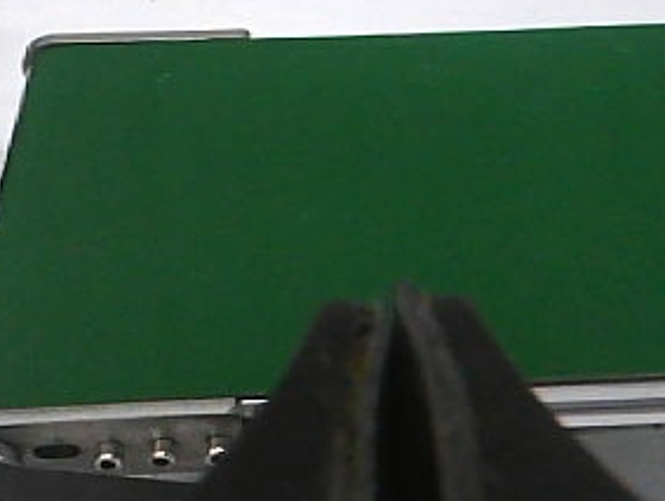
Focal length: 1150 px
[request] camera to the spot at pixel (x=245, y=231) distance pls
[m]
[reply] Depth: 0.351m.
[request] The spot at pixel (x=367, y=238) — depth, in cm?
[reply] It's about 34.8cm away.
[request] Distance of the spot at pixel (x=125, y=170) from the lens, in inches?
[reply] Close to 14.5in.
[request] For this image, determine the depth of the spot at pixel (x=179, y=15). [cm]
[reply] 52.6cm, roughly.
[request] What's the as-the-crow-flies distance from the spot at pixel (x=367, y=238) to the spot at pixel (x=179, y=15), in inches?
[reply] That's roughly 8.7in.
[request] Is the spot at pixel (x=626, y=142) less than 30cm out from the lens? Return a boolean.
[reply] false
